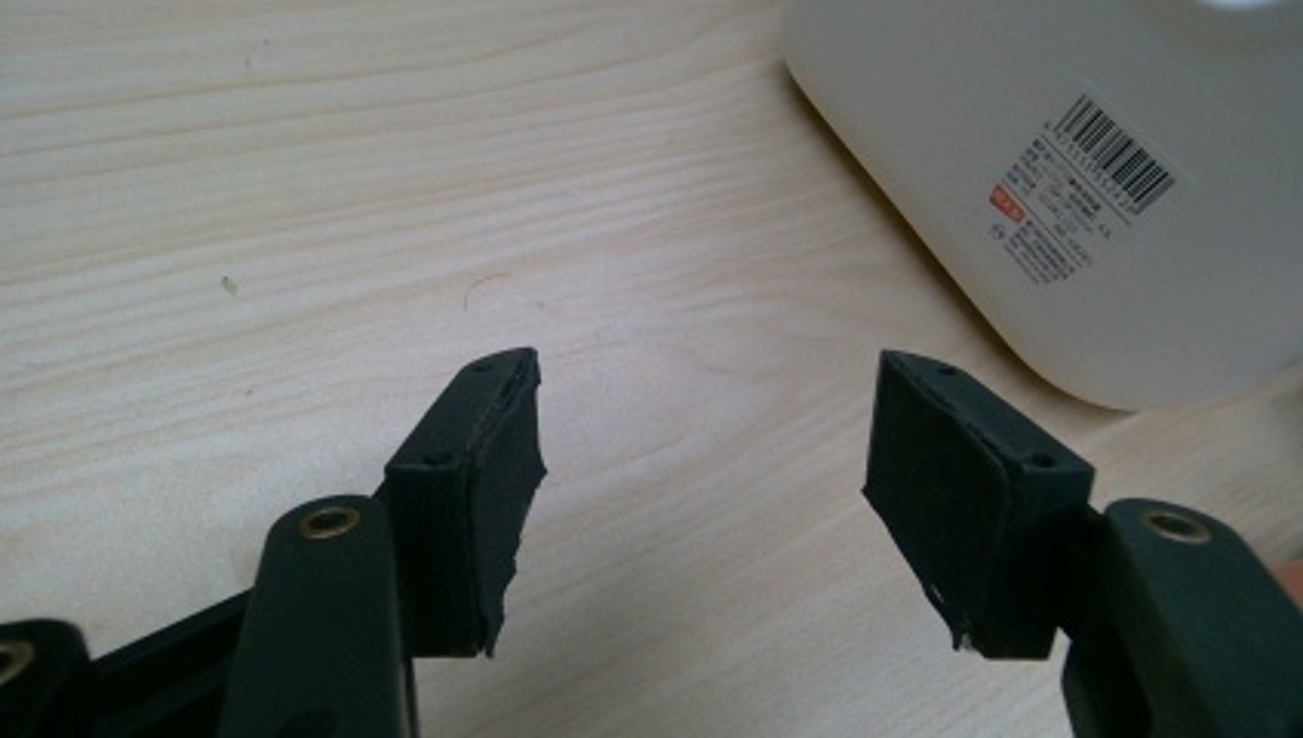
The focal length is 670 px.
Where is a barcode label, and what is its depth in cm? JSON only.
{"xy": [1089, 130], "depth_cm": 13.0}
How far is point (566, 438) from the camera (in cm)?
14.5
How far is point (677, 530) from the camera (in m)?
0.139
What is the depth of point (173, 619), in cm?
11.6
